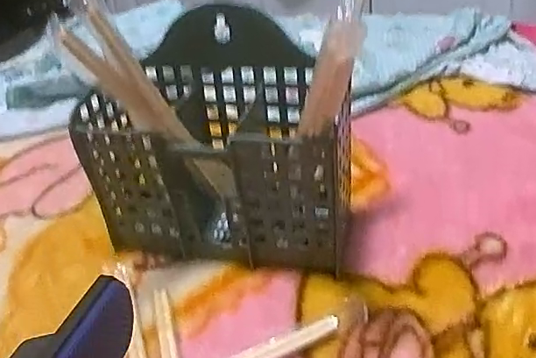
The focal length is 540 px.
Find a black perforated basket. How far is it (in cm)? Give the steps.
Location: (234, 81)
Endpoints: (202, 258), (225, 4)
Span in the image = √((225 - 202)² + (258 - 4)²) = 255 px
Physical span ≈ 17.3 cm
Depth = focal length × physical span / span in the image = 540 × 17.3 / 255 = 36.6 cm
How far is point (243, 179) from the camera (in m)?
0.316
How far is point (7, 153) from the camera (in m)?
0.489
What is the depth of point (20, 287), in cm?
33.1
